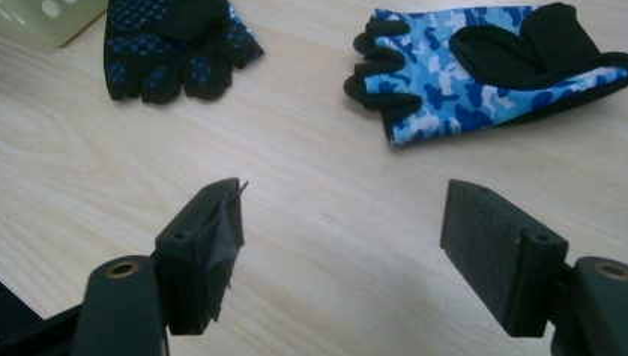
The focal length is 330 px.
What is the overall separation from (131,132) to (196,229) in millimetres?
136

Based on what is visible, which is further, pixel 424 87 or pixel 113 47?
pixel 113 47

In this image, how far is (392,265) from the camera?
12.9 cm

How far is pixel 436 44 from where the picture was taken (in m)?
0.17

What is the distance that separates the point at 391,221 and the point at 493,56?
9.9cm

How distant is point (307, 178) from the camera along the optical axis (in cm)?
15.2

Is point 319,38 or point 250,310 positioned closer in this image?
point 250,310

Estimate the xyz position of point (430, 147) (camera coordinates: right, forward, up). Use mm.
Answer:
(55, 154, 14)

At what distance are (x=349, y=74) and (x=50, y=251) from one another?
171mm

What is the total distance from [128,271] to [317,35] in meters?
0.18

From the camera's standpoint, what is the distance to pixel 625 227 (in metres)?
0.13

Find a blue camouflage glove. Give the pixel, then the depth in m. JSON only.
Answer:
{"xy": [475, 68], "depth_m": 0.155}

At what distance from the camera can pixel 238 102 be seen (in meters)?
0.18

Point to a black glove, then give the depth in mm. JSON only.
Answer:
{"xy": [170, 45], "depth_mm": 194}

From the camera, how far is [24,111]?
0.626 feet

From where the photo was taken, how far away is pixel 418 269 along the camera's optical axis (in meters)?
0.13

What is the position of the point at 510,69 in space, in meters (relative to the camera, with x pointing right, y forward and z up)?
(0.094, 0.155, 0.052)

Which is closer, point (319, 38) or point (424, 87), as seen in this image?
point (424, 87)

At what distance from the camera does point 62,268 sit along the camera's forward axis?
142 mm
